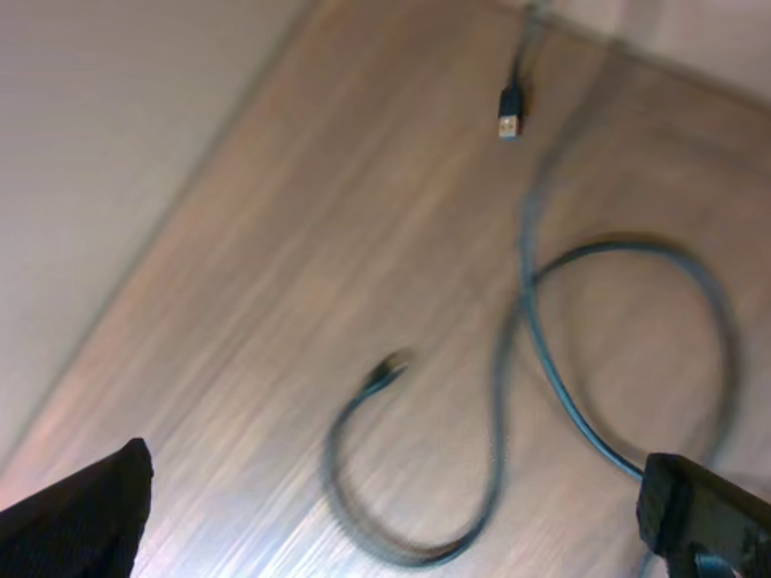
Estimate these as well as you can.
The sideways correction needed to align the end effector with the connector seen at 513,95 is 0.071 meters right.
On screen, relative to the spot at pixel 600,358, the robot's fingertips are lower.
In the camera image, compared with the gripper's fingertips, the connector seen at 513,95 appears higher.
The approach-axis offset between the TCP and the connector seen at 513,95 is 0.293 meters.
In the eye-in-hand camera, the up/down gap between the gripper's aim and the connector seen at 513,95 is 0.044 meters up.
